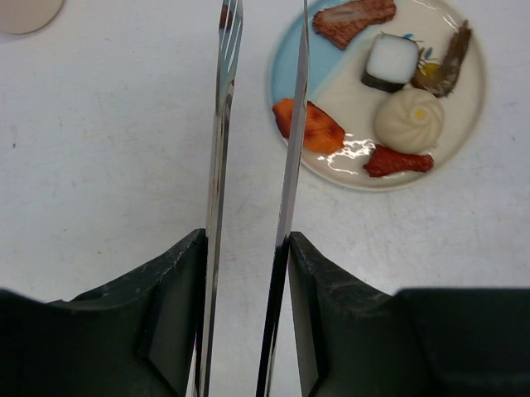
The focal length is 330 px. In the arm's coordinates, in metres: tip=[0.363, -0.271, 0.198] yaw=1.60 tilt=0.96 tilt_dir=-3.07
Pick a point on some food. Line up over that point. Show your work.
Food: pixel (341, 22)
Spot straight below the gripper: (266, 230)
Gap right in the picture ≈ 0.075 m
Gap up in the picture ≈ 0.205 m
Picture right, in the arm's axes = (cos(yaw), sin(yaw)) = (cos(1.60), sin(1.60)) = (-0.029, 1.000)
Picture up, in the arm's axes = (-sin(yaw), cos(yaw)) = (-1.000, -0.029)
Move = gap right × picture right + gap up × picture up = 0.075 × (-0.029, 1.000) + 0.205 × (-1.000, -0.029) = (-0.207, 0.069) m
New position = tip + move = (0.363, -0.271) + (-0.207, 0.069) = (0.156, -0.202) m
Distance to move = √((-0.207)² + 0.069²) = 0.218 m
Lined up already (within 0.02 m)? 0.218 ≥ 0.02, so no
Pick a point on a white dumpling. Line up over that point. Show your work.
White dumpling: pixel (409, 119)
Spot straight below the gripper: (266, 230)
Gap right in the picture ≈ 0.127 m
Gap up in the picture ≈ 0.097 m
Picture right, in the arm's axes = (cos(yaw), sin(yaw)) = (cos(1.60), sin(1.60)) = (-0.029, 1.000)
Picture up, in the arm's axes = (-sin(yaw), cos(yaw)) = (-1.000, -0.029)
Move = gap right × picture right + gap up × picture up = 0.127 × (-0.029, 1.000) + 0.097 × (-1.000, -0.029) = (-0.101, 0.124) m
New position = tip + move = (0.363, -0.271) + (-0.101, 0.124) = (0.262, -0.147) m
Distance to move = √((-0.101)² + 0.124²) = 0.160 m
Lined up already (within 0.02 m)? 0.160 ≥ 0.02, so no
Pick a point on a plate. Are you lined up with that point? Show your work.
Plate: pixel (427, 21)
Spot straight below the gripper: (266, 230)
Gap right in the picture ≈ 0.161 m
Gap up in the picture ≈ 0.209 m
Picture right, in the arm's axes = (cos(yaw), sin(yaw)) = (cos(1.60), sin(1.60)) = (-0.029, 1.000)
Picture up, in the arm's axes = (-sin(yaw), cos(yaw)) = (-1.000, -0.029)
Move = gap right × picture right + gap up × picture up = 0.161 × (-0.029, 1.000) + 0.209 × (-1.000, -0.029) = (-0.214, 0.155) m
New position = tip + move = (0.363, -0.271) + (-0.214, 0.155) = (0.149, -0.116) m
Distance to move = √((-0.214)² + 0.155²) = 0.264 m
Lined up (within 0.02 m)? 0.264 ≥ 0.02, so no
